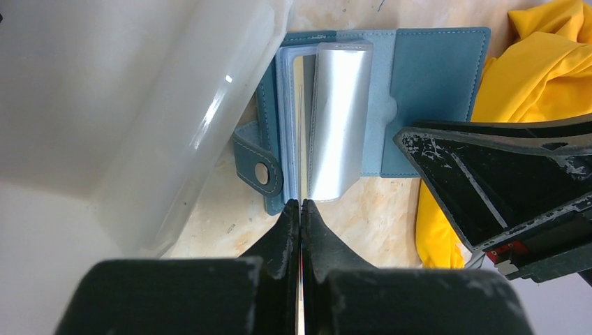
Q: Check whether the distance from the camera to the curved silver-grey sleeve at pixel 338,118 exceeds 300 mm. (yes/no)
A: No.
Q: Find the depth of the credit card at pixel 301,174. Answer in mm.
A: 181 mm.
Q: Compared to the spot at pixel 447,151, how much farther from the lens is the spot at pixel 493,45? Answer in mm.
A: 168 mm.
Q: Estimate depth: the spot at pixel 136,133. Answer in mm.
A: 123 mm.
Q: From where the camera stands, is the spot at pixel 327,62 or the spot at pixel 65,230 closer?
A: The spot at pixel 65,230.
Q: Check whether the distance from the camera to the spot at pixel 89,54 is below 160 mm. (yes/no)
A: Yes.
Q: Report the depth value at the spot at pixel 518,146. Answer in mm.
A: 140 mm.
